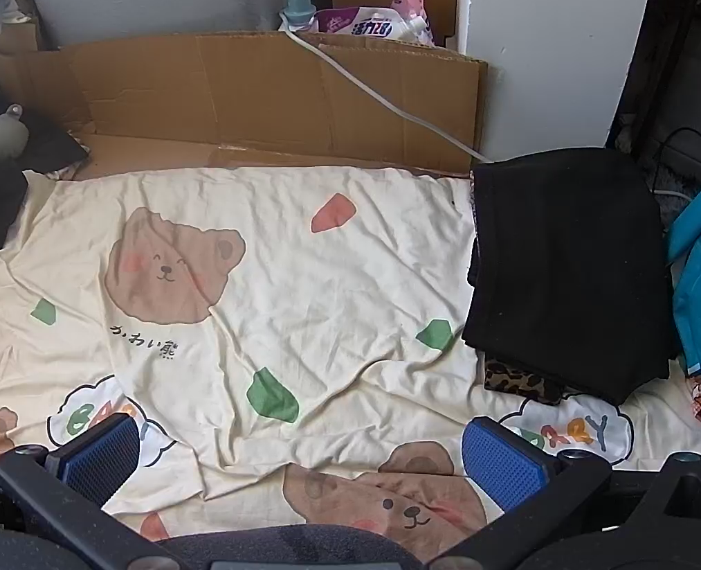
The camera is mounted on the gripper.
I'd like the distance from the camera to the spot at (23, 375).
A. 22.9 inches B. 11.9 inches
A. 22.9 inches
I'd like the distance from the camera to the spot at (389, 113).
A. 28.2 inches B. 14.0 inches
A. 28.2 inches
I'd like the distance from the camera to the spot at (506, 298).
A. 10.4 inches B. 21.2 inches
B. 21.2 inches
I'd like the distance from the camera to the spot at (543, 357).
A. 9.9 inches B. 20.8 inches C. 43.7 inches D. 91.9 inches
B. 20.8 inches
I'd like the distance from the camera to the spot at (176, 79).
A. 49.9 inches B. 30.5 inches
B. 30.5 inches
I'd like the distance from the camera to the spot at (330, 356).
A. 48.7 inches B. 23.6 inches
B. 23.6 inches
